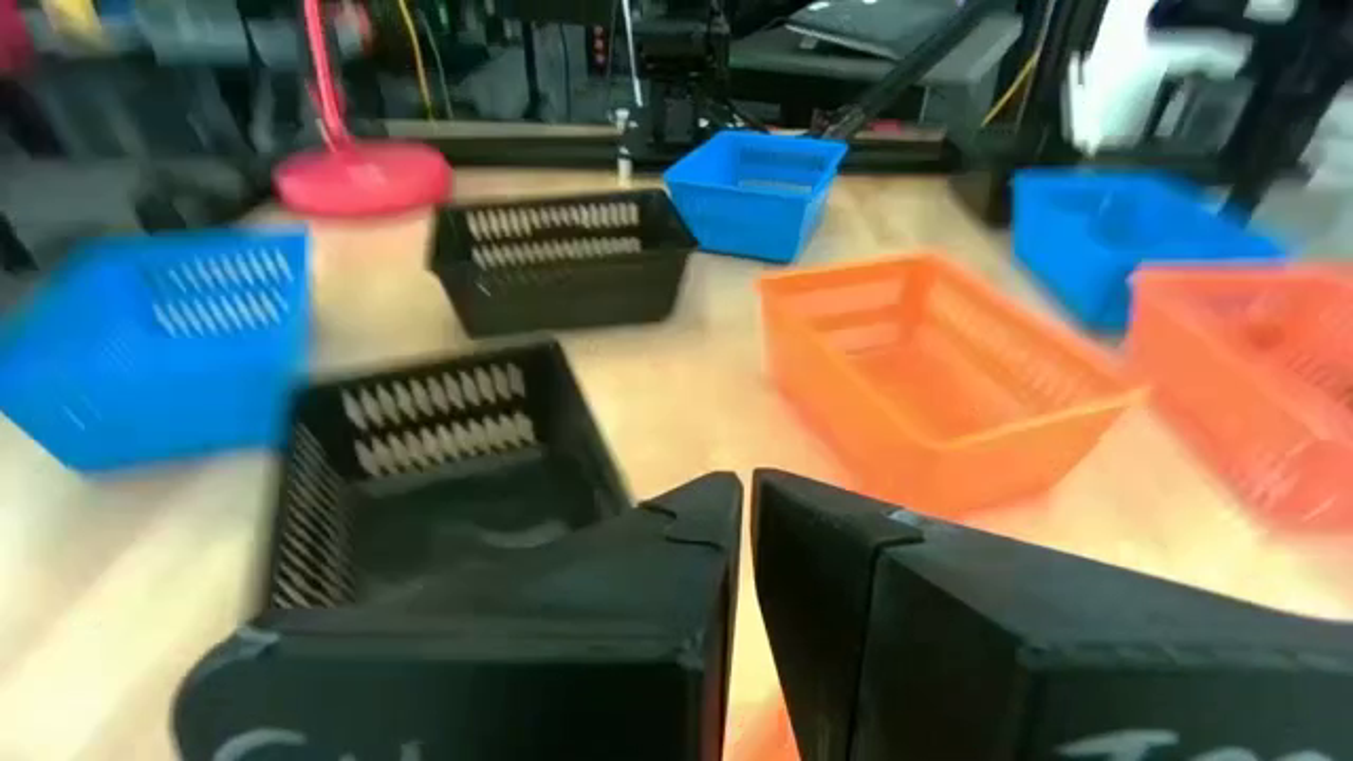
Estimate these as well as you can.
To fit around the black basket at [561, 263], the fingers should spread 14.5 cm.
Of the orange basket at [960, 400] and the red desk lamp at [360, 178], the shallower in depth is the orange basket.
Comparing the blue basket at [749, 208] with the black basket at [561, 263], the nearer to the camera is the black basket.
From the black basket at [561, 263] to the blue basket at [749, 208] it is 16.4 cm.
